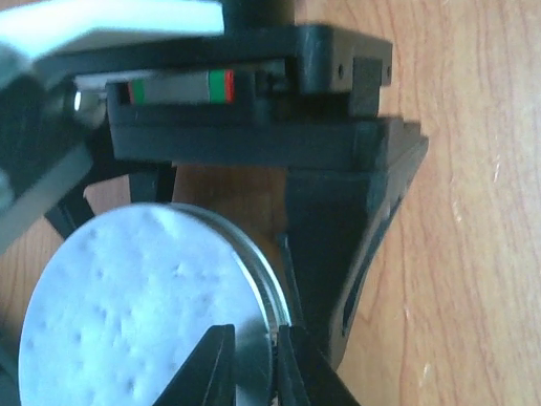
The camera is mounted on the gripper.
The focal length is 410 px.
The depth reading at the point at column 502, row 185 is 13.9cm.
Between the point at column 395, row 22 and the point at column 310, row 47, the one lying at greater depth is the point at column 395, row 22.
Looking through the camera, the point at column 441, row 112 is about 15.1cm away.
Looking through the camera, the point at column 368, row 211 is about 8.1cm away.
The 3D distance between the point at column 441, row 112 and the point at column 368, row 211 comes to 8.9cm.
